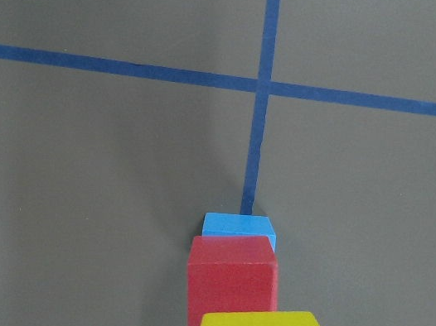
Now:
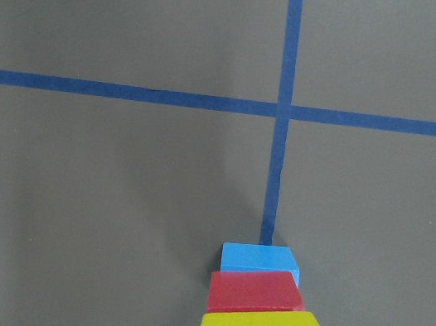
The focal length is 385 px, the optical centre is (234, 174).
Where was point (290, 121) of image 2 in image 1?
[270, 96]
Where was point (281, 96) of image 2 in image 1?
[261, 72]
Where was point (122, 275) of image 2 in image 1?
[109, 242]
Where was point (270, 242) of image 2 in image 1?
[250, 212]
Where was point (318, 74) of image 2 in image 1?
[297, 51]
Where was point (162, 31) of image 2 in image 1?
[146, 8]
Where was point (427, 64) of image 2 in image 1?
[399, 44]
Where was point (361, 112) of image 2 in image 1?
[337, 89]
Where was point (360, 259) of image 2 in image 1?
[334, 228]
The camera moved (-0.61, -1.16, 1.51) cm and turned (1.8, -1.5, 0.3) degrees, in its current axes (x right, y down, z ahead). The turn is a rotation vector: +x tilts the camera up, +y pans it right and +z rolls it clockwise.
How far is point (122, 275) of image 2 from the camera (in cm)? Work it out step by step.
In image 1: (109, 242)
Lens distortion: small
Corrected for the turn = (109, 242) rotated by (-1.8, 1.5, -0.3) degrees = (120, 255)
Shift in y = 255 - 275 = -20 px
Pixels from centre = 255 - 174 = 81 px
Depth = (focal length * move down - pixels from centre * move ahead) / shift = (385 * (-1.16) - 81 * 1.51) / (-20) = (-446.6 - 122.31) / (-20) = -568.91 / (-20) = 28.4 cm
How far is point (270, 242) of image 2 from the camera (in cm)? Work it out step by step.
In image 1: (250, 212)
Lens distortion: small
Corrected for the turn = (250, 212) rotated by (-1.8, 1.5, -0.3) degrees = (260, 224)
Shift in y = 224 - 242 = -18 px
Pixels from centre = 224 - 174 = 50 px
Depth = (focal length * move down - pixels from centre * move ahead) / shift = (385 * (-1.16) - 50 * 1.51) / (-18) = (-446.6 - 75.5) / (-18) = -522.1 / (-18) = 29.0 cm
